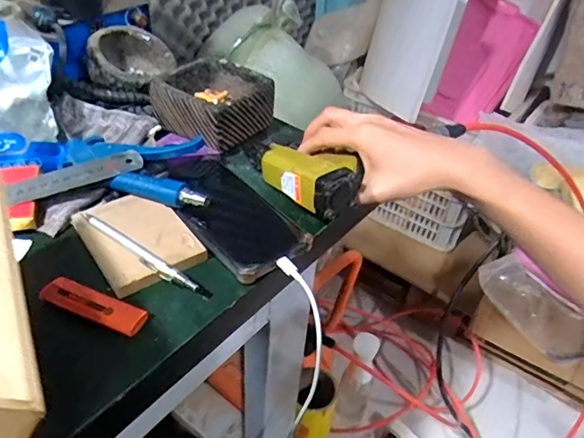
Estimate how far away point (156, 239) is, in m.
0.42
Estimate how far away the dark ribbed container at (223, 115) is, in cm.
56.1
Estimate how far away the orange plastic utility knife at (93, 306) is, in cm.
36.5
